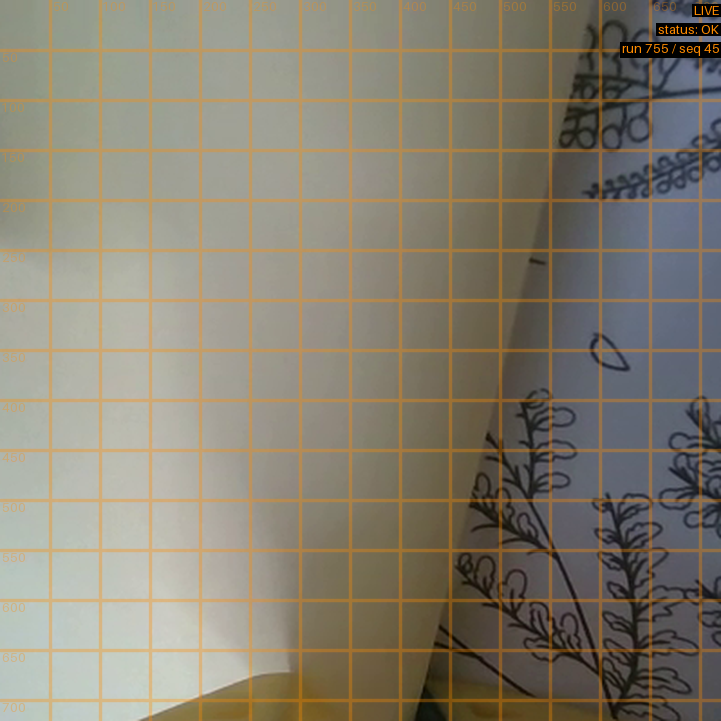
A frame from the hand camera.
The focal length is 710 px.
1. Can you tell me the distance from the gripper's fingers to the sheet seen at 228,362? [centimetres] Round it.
5 centimeters
